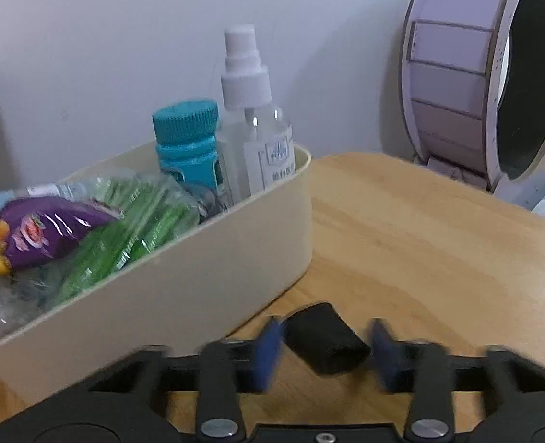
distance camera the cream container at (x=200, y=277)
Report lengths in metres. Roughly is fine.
0.14m

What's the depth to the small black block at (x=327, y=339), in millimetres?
143mm

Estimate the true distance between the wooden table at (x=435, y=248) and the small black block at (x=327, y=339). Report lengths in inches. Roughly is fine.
5in

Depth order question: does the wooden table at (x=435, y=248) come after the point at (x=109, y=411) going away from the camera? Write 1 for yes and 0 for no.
1

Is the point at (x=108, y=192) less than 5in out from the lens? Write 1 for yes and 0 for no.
0

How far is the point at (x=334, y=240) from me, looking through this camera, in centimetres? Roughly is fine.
24cm

